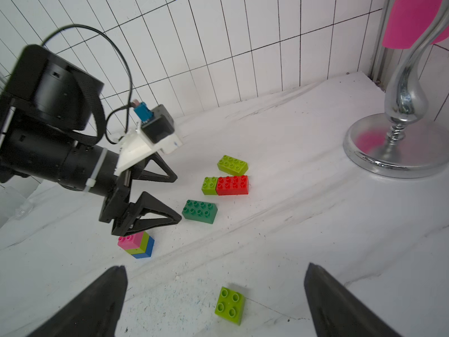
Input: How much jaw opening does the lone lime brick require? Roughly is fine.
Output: 0.03 m
